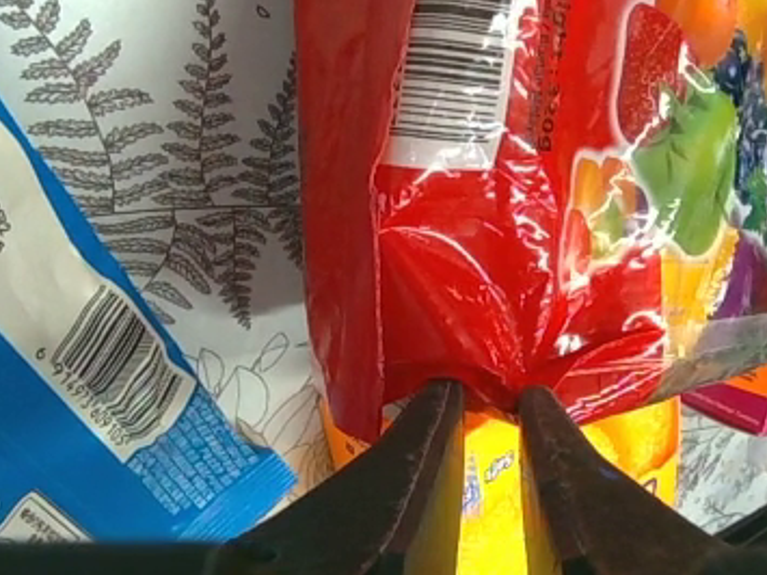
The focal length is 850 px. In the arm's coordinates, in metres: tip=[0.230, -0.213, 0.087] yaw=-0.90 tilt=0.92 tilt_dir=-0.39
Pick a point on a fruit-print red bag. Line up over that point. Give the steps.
Fruit-print red bag: pixel (588, 14)
Going straight down, the gripper lands at: (264, 285)
Offset right in the image ≈ 0.032 m
Offset up in the image ≈ 0.061 m
Image right, in the arm's axes = (cos(yaw), sin(yaw)) = (cos(-0.90), sin(-0.90)) = (0.622, -0.783)
Image up, in the arm's axes = (-sin(yaw), cos(yaw)) = (0.783, 0.622)
Move = offset right × image right + offset up × image up = 0.032 × (0.622, -0.783) + 0.061 × (0.783, 0.622) = (0.068, 0.013) m
Target = tip + move = (0.230, -0.213) + (0.068, 0.013) = (0.298, -0.200) m
Distance to move = √(0.068² + 0.013²) = 0.069 m
Lined up before the move (within 0.02 m)? 0.069 ≥ 0.02, so no
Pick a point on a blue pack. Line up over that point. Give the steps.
Blue pack: pixel (11, 398)
Going straight down, the gripper lands at: (264, 285)
Offset right in the image ≈ -0.060 m
Offset up in the image ≈ 0.008 m (measured in the arm's xy plane; from this camera angle, the point appears below the landing spot)
Image right, in the arm's axes = (cos(yaw), sin(yaw)) = (cos(-0.90), sin(-0.90)) = (0.622, -0.783)
Image up, in the arm's axes = (-sin(yaw), cos(yaw)) = (0.783, 0.622)
Move = offset right × image right + offset up × image up = -0.060 × (0.622, -0.783) + 0.008 × (0.783, 0.622) = (-0.031, 0.052) m
Target = tip + move = (0.230, -0.213) + (-0.031, 0.052) = (0.199, -0.161) m
Distance to move = √((-0.031)² + 0.052²) = 0.061 m
Lined up before the move (within 0.02 m)? 0.061 ≥ 0.02, so no
